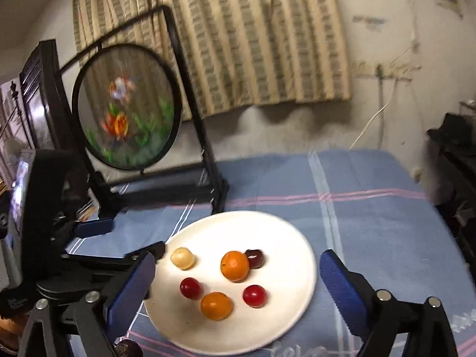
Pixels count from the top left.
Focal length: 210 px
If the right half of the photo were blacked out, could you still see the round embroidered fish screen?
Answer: Yes
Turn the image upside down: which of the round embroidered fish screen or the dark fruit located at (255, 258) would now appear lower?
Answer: The round embroidered fish screen
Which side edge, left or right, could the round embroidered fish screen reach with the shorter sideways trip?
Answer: Left
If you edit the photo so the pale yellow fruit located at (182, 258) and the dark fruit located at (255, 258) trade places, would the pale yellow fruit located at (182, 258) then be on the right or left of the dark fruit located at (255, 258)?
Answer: Right
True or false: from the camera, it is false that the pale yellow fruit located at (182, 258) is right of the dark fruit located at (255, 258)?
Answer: True
